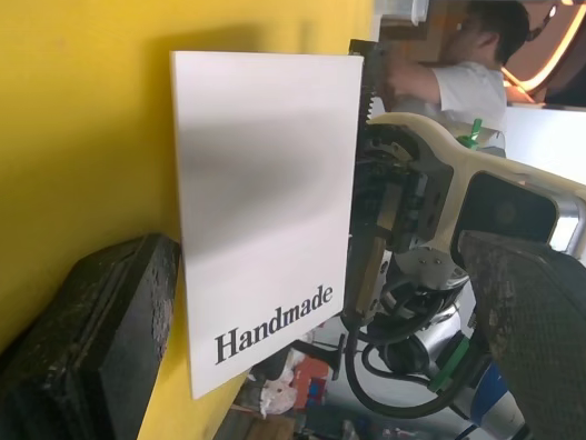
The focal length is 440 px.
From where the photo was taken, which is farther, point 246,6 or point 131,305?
point 246,6

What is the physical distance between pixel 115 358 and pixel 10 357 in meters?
0.01

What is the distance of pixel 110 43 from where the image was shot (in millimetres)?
70

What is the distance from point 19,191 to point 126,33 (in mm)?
33

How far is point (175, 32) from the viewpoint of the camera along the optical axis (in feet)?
0.28

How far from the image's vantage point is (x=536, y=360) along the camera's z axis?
0.252ft

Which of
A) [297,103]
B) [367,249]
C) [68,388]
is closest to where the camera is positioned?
[68,388]

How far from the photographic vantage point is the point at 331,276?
5.67 inches

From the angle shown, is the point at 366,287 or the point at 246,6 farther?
the point at 366,287

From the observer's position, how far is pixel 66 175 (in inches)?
2.59

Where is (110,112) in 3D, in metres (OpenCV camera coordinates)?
(-0.031, -0.018, 0.073)

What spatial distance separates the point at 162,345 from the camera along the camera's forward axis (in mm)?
92

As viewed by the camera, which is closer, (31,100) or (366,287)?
(31,100)

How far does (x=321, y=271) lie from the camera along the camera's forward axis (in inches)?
5.46

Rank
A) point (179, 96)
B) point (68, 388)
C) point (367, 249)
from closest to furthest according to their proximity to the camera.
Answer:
1. point (68, 388)
2. point (179, 96)
3. point (367, 249)

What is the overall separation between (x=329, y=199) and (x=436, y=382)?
0.856 ft

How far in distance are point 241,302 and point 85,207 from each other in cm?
5.3

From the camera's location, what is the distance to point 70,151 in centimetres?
6.6

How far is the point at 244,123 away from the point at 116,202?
3.3cm

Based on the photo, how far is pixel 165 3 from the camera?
8.1cm

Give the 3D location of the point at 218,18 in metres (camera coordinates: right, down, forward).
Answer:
(-0.018, -0.048, 0.102)

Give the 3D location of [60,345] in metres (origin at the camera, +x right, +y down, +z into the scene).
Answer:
(-0.033, 0.018, 0.060)
